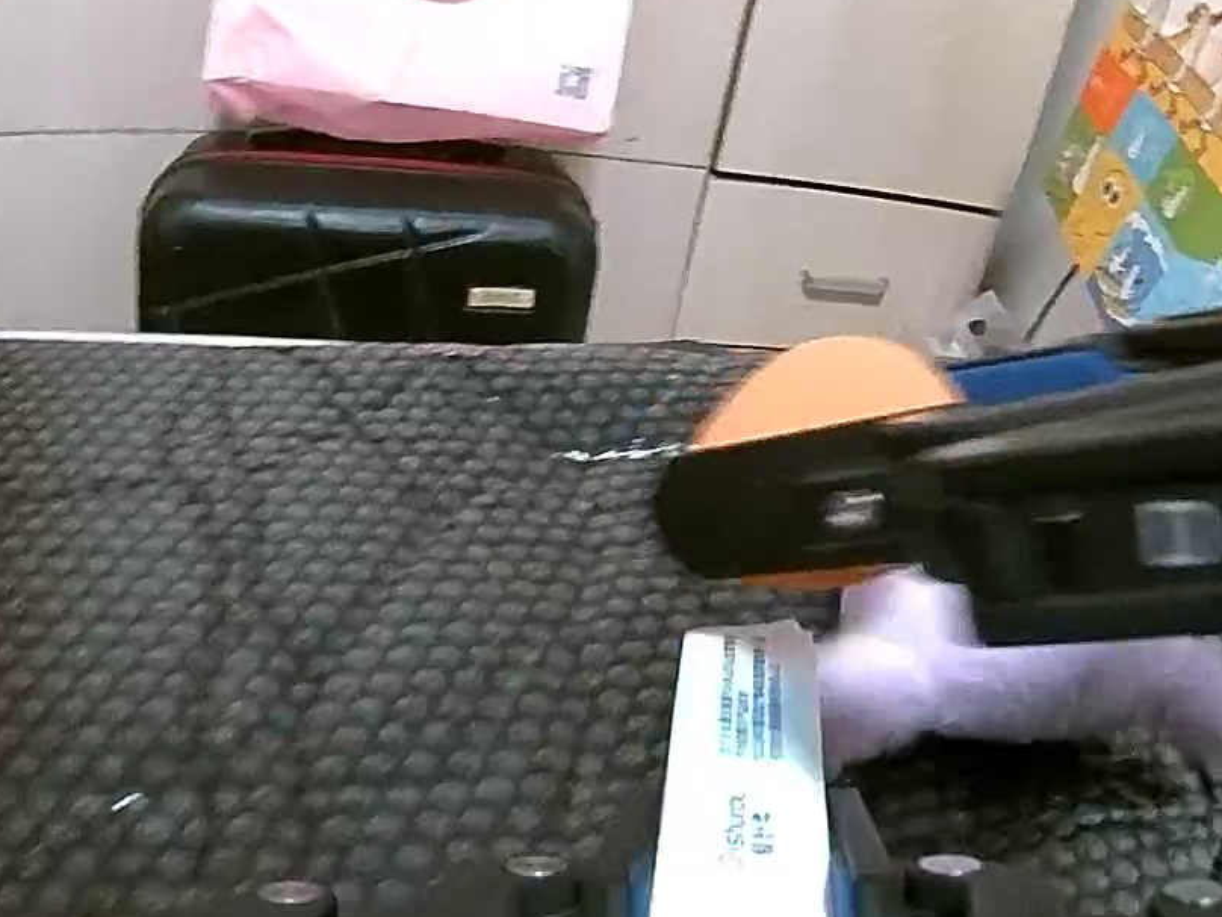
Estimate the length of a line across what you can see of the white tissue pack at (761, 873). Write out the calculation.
Real span ≈ 1.8 cm
Edge pixels: (651, 873), (834, 873)
Span in pixels = 834 − 651 = 183 px
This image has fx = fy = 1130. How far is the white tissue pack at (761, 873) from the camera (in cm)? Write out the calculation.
Distance = focal length × real span ÷ span in pixels = 1130 × 1.8 ÷ 183 = 11.1 cm
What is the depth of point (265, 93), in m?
0.725
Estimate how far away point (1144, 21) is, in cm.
80.2
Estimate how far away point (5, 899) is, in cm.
14.1
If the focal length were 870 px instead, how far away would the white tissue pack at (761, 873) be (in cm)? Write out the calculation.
Distance = focal length × real span ÷ span in pixels = 870 × 1.8 ÷ 183 = 8.6 cm
